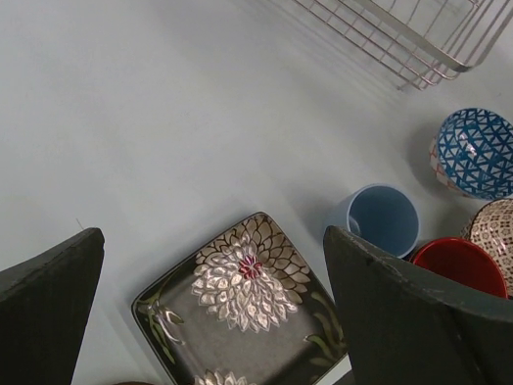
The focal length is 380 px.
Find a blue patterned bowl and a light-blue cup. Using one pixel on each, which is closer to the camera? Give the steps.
Blue patterned bowl: pixel (482, 159), depth ≈ 49.0 cm
Light-blue cup: pixel (377, 213), depth ≈ 42.4 cm
Comparison: 42.4 < 49.0
Closer: light-blue cup
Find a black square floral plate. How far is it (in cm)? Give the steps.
Position in the image: (240, 324)
Edge pixels: (173, 378), (315, 278)
Apparent size = √((315 − 173)² + (378 − 278)²) = 174 px
True size ≈ 19.3 cm
Depth = focal length × true size / apparent size = 380 × 19.3 / 174 = 42.1 cm
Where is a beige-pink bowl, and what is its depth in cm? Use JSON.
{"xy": [497, 227], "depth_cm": 44.4}
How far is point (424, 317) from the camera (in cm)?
7.7
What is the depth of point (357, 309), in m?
0.114
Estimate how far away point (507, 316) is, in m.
0.061
